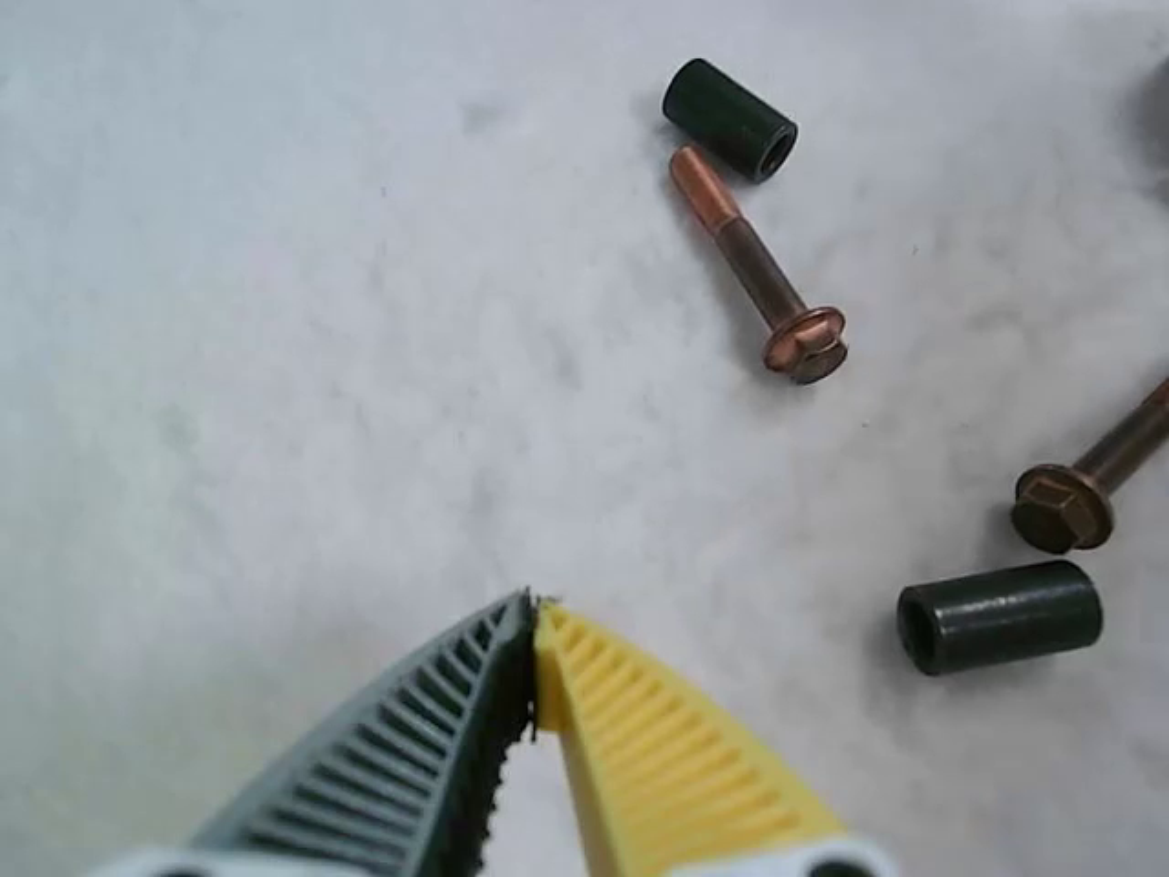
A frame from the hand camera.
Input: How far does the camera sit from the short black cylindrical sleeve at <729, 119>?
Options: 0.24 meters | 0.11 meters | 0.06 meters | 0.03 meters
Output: 0.24 meters
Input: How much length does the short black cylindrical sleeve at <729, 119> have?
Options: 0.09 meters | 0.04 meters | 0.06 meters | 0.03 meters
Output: 0.04 meters
